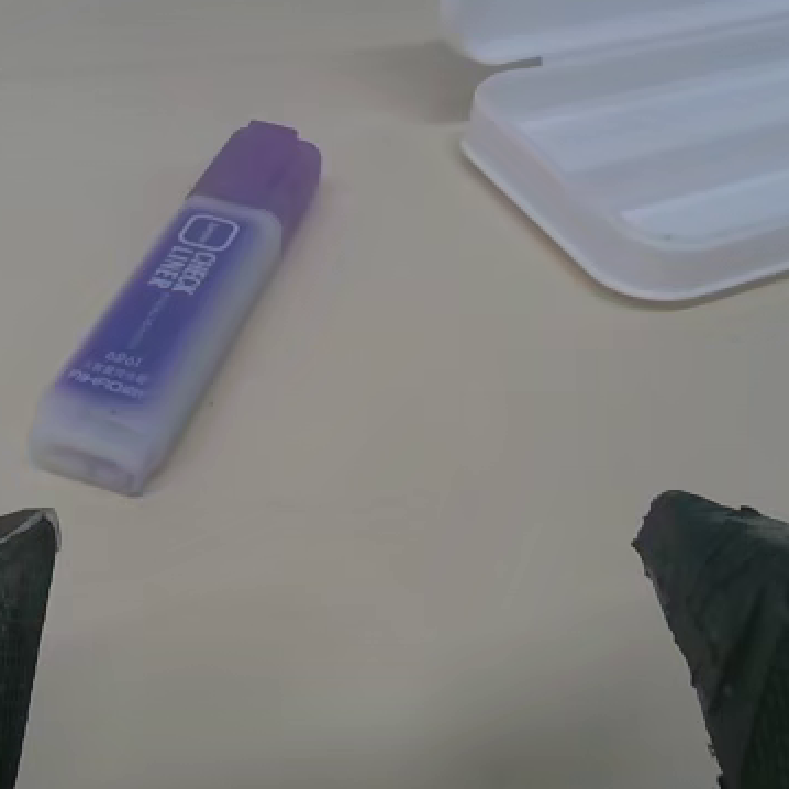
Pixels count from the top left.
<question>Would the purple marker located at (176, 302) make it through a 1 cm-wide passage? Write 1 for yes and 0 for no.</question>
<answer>0</answer>
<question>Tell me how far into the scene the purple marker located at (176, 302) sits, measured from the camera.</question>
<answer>17.7 cm from the camera.</answer>
